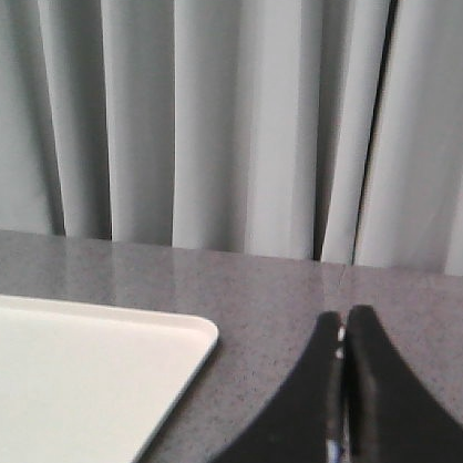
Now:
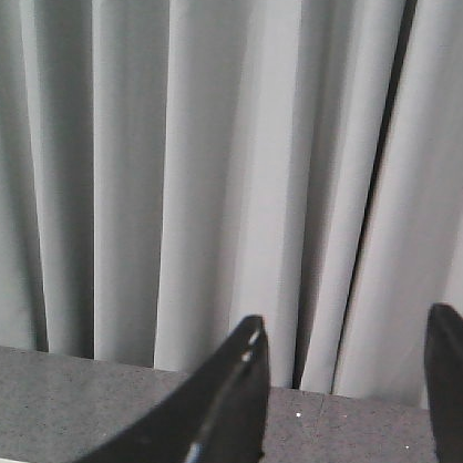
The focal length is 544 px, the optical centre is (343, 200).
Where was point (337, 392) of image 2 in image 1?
[358, 259]
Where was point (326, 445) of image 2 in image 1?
[349, 296]
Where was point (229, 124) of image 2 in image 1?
out of view
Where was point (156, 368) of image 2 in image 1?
[175, 245]
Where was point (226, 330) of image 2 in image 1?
[244, 212]
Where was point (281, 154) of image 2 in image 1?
[292, 4]
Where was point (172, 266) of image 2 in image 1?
[186, 137]
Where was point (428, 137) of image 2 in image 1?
out of view
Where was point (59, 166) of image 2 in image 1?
[67, 38]
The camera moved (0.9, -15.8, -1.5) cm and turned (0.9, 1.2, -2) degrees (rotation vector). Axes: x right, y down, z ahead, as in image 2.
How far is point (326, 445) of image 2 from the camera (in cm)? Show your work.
In image 1: (349, 296)
Lens distortion: small
Without the rotation = (349, 296) rotated by (-0.9, -1.2, 2) degrees = (334, 305)
Disparity in y = 305 - 445 = -140 px
Pixels from centre = 305 - 200 = 105 px
Depth = (focal length · move down - pixels from centre · move ahead) / disparity = (544 · (-15.8) - 105 · (-1.5)) / (-140) = (-8595.2 - (-157.5)) / (-140) = -8437.7 / (-140) = 60.3 cm
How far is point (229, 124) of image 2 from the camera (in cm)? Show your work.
In image 1: out of view, so can't triangulate
Estimated depth ≈ 67.1 cm
